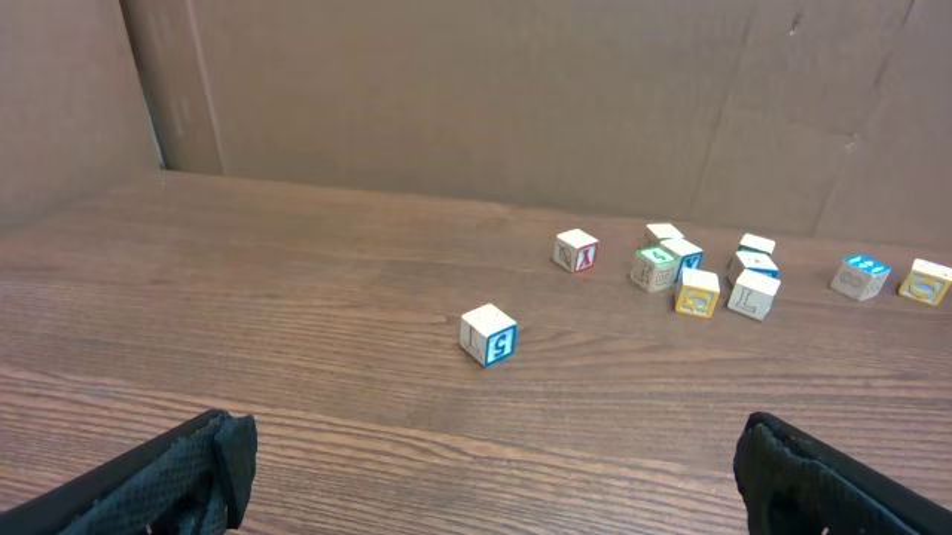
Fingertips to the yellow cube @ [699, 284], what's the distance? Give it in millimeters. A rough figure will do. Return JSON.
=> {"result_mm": 374}
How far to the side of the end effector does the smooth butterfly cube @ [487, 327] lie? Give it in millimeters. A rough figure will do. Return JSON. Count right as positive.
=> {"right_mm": 6}
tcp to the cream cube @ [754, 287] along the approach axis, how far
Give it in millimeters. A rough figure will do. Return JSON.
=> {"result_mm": 298}
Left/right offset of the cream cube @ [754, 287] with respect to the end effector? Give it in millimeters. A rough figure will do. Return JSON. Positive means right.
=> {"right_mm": 240}
